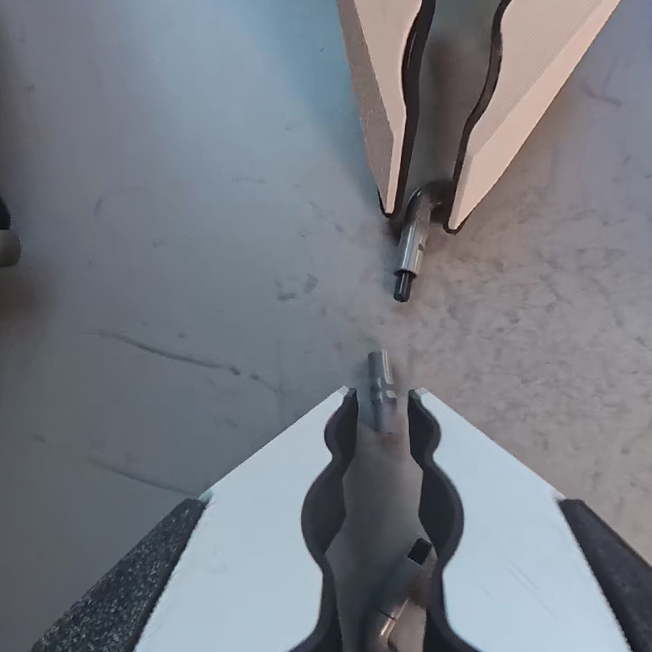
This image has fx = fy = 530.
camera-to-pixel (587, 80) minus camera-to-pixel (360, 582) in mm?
The depth of pixel (587, 80) exceeds that of pixel (360, 582) by 46 millimeters.
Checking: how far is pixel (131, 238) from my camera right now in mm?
The z-distance from the camera to pixel (131, 238) is 178 millimeters.
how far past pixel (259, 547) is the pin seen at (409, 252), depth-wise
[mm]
The depth gap between pixel (259, 547) and the farther pin seen at (409, 252) is 82 millimeters.
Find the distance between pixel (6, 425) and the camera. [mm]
Relative to the camera, pixel (6, 425) sits at a depth of 162 millimeters.
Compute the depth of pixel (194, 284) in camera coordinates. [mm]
In this image, the depth of pixel (194, 284) is roughly 172 millimeters.
